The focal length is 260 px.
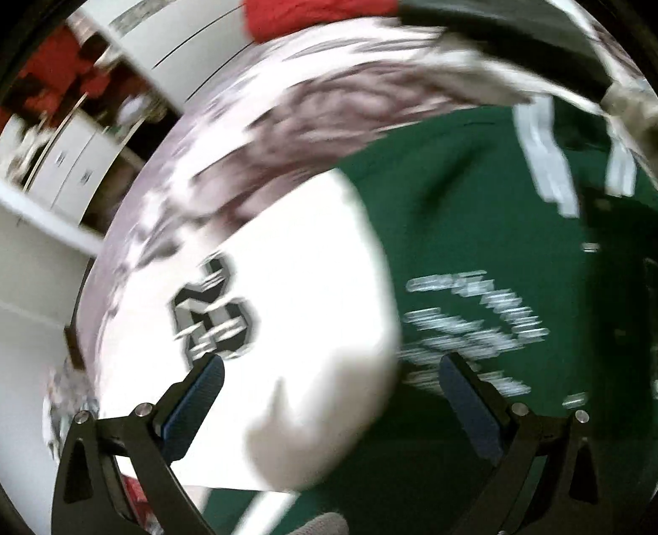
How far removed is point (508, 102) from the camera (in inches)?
8.09

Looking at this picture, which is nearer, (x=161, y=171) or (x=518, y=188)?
(x=518, y=188)

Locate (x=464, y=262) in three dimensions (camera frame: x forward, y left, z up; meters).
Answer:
(0.155, -0.090, 0.004)

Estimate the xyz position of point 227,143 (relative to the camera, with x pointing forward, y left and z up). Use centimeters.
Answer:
(38.8, 17.6, 21.6)

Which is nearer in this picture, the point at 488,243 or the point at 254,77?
the point at 488,243

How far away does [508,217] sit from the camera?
15.3cm

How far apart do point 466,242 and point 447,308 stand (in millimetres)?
49

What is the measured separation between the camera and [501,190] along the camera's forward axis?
0.534ft

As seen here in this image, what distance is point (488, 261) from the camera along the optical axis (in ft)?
0.48

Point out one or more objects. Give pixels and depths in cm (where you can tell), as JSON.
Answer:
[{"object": "white sleeve", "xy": [295, 287]}, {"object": "floral bedspread", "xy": [286, 118]}, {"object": "green varsity jacket", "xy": [477, 228], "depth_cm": 16.0}]

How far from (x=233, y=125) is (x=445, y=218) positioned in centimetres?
42.7

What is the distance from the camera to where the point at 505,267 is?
14.1 centimetres

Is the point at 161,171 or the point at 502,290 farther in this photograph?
the point at 161,171

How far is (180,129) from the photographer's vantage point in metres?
0.55

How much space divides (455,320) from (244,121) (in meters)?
0.46

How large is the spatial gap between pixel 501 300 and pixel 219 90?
81.5 centimetres

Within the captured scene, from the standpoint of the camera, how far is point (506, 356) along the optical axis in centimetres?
11.9

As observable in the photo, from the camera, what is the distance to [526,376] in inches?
4.27
